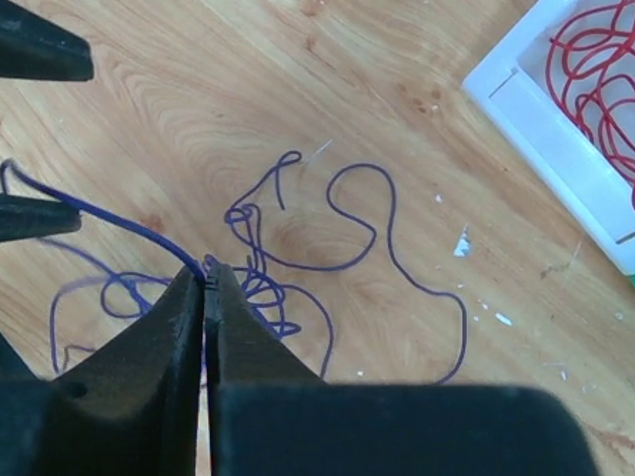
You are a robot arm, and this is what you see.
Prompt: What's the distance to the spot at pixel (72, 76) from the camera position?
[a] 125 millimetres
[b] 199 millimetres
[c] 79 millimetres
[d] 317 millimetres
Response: a

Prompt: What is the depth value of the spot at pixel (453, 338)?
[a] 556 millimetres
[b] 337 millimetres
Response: b

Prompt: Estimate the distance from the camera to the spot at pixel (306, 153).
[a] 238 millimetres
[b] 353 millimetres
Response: b

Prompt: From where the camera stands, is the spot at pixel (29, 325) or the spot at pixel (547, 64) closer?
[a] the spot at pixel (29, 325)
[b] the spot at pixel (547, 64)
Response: b

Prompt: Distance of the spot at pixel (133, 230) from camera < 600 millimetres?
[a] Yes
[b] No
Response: a

